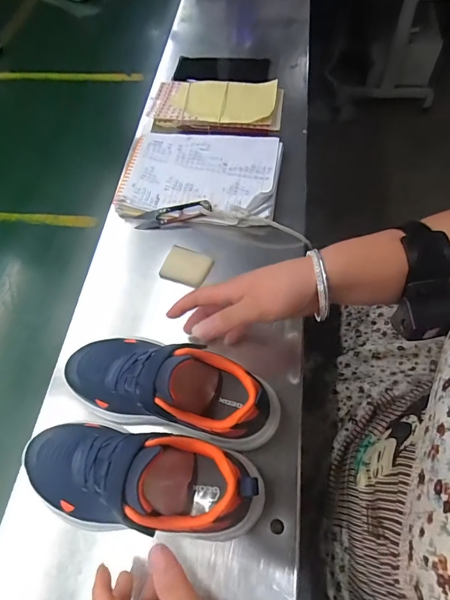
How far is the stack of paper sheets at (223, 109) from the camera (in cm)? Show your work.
Edge pixels: (150, 106), (282, 106)
Physical size across the view ≈ 21.2 cm
Apparent size = 282 − 150 = 132 px
Focal length ≈ 380 px
Depth = focal length × physical size ÷ apparent size = 380 × 21.2 ÷ 132 = 61.0 cm
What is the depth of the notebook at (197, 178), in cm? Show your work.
Edge pixels: (121, 178), (276, 183)
Physical size across the view ≈ 21.4 cm
Apparent size = √((276 − 121)² + (183 − 178)²) = 155 px
Depth = focal length × physical size ÷ apparent size = 380 × 21.4 ÷ 155 = 52.5 cm
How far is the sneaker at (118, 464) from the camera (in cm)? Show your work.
Edge pixels: (24, 467), (264, 499)
Physical size across the view ≈ 20.1 cm
Apparent size = √((264 − 24)² + (499 − 467)²) = 242 px
Depth = focal length × physical size ÷ apparent size = 380 × 20.1 ÷ 242 = 31.6 cm
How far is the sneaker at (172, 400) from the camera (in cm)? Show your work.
Edge pixels: (65, 363), (280, 415)
Physical size across the view ≈ 20.5 cm
Apparent size = √((280 − 65)² + (415 − 363)²) = 221 px
Depth = focal length × physical size ÷ apparent size = 380 × 20.5 ÷ 221 = 35.2 cm
